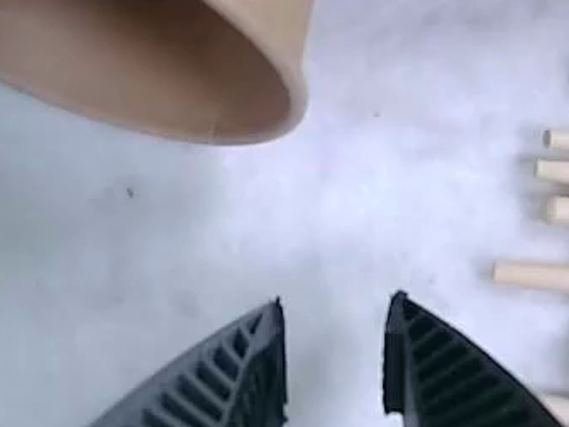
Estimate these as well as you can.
1. what depth is the spot at (380, 229) at
14.2 centimeters.
2. What distance separates the spot at (168, 82) from the camera?
13.4 centimeters.
3. From the camera, how far is the spot at (361, 210)?
14.2 centimeters.
4. Between the spot at (380, 229) and the spot at (65, 43), how far is it?
6.5 centimeters.
